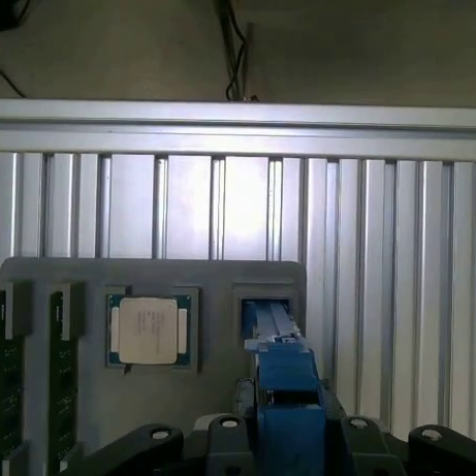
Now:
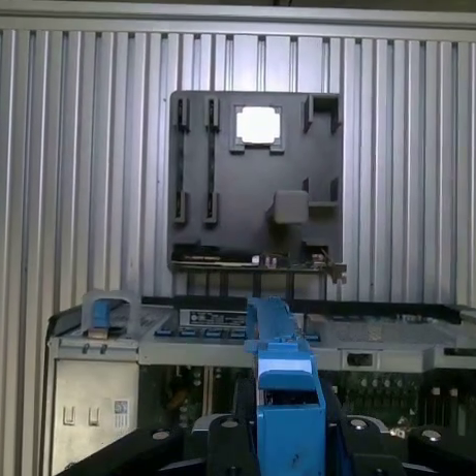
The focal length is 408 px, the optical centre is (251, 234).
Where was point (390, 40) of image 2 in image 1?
[390, 161]
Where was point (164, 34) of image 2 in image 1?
out of view
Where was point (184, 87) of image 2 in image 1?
[26, 248]
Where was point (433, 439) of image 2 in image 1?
on the gripper
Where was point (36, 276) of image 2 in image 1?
out of view
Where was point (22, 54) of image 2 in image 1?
out of view
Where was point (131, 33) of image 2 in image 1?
out of view
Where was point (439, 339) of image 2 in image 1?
out of view
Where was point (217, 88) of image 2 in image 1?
[83, 250]
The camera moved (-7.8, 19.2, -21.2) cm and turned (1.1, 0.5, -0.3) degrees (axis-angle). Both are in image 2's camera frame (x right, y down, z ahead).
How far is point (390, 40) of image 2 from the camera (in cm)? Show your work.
In image 1: (390, 161)
Lens distortion: small
Without the rotation = (390, 161) rotated by (-1.1, -0.5, 0.3) degrees = (386, 170)
Disparity in y = 170 - 40 = 130 px
Pixels from centre = 170 - 234 = -64 px
Depth = (focal length * move down - pixels from centre * move ahead) / disparity = (408 * 19.2 - (-64) * (-21.2)) / 130 = (7833.6 - 1356.8) / 130 = 6476.8 / 130 = 49.8 cm
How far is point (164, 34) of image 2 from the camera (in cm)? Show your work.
In image 1: out of view, so can't triangulate
Depth by eye ≈ 49.3 cm
